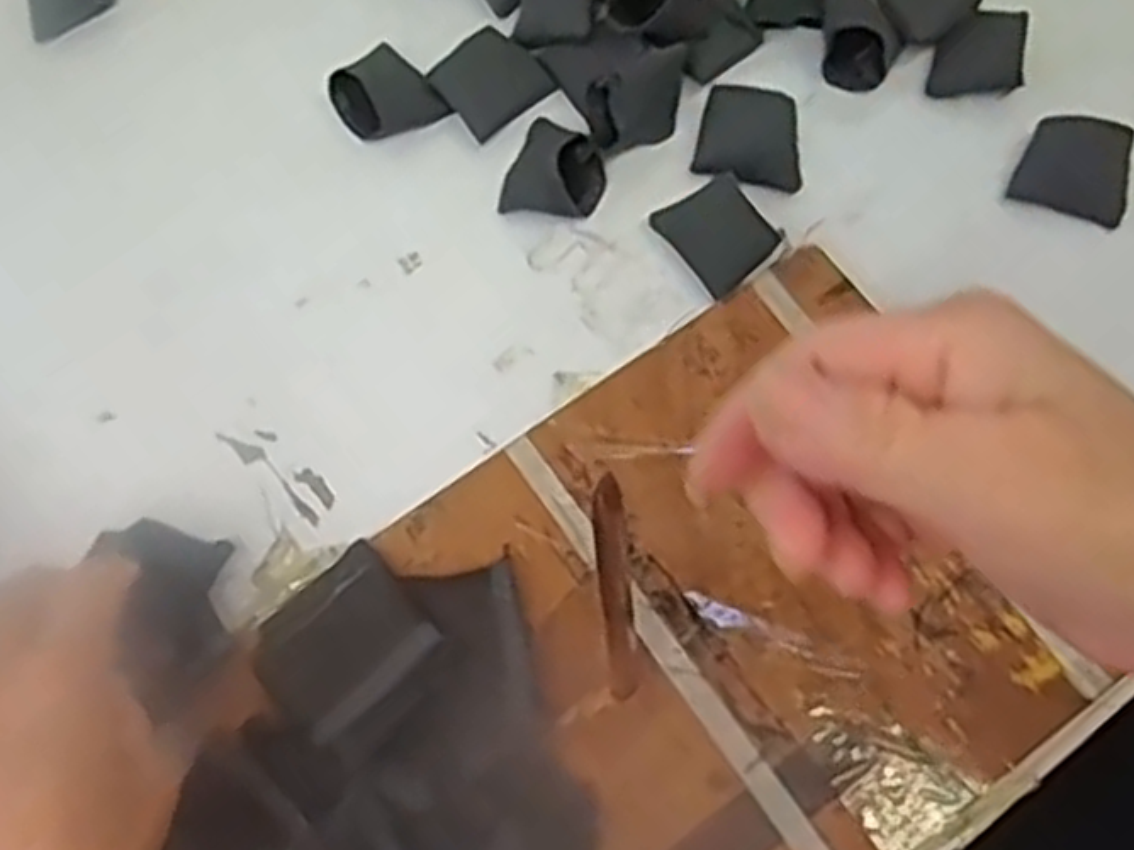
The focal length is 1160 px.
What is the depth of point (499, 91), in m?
0.453
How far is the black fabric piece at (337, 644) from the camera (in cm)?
37.2
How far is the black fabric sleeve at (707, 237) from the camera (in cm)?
43.7
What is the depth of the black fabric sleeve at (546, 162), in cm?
44.4
